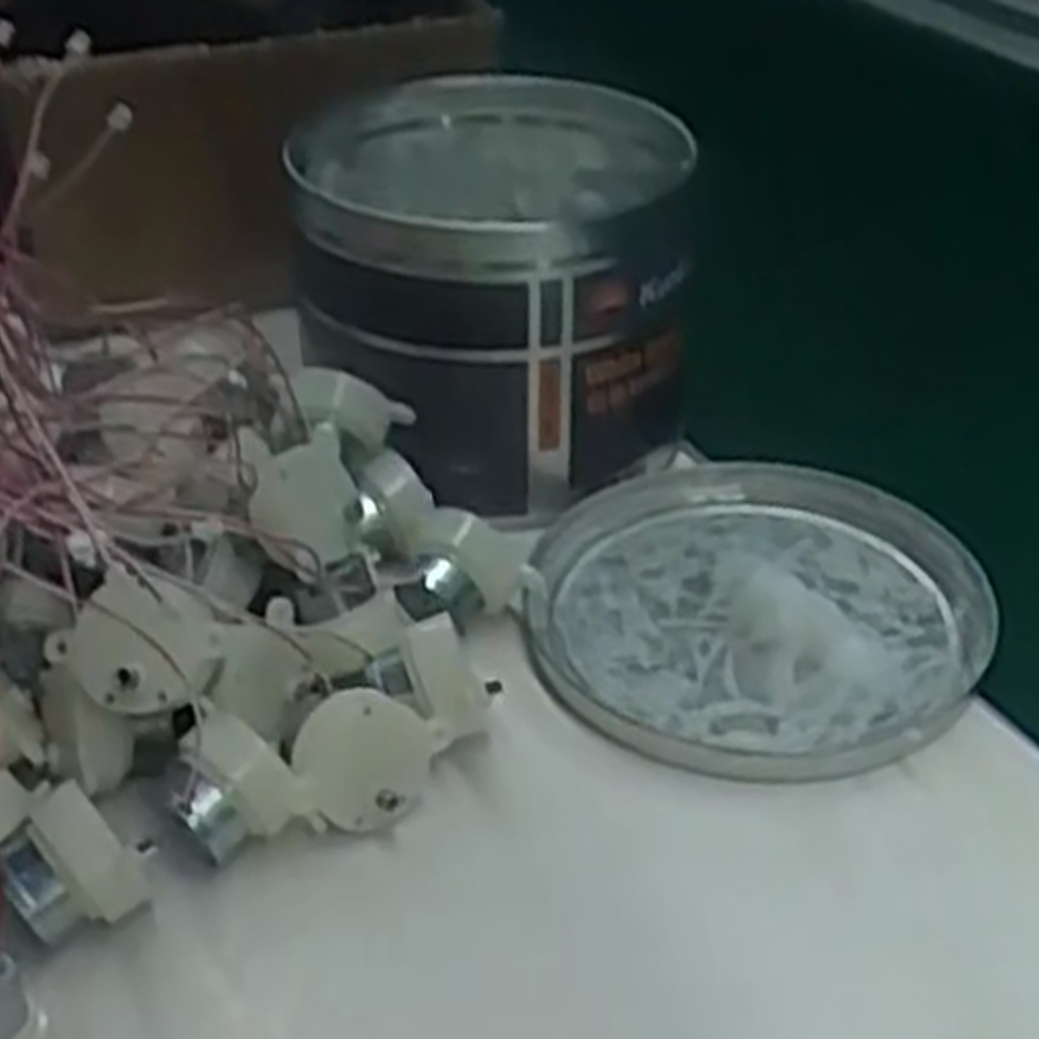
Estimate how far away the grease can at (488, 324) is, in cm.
50.1
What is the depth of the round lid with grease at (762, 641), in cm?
44.2
